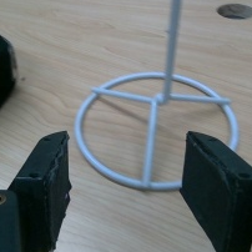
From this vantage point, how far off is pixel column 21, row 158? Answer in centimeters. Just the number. 21.3
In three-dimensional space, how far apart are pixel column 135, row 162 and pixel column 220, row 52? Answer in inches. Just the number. 7.1
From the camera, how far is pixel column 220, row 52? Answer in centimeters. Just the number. 31.4
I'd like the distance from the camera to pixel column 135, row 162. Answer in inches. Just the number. 8.2
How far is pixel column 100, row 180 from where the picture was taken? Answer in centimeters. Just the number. 19.8
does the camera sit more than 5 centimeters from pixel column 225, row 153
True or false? true
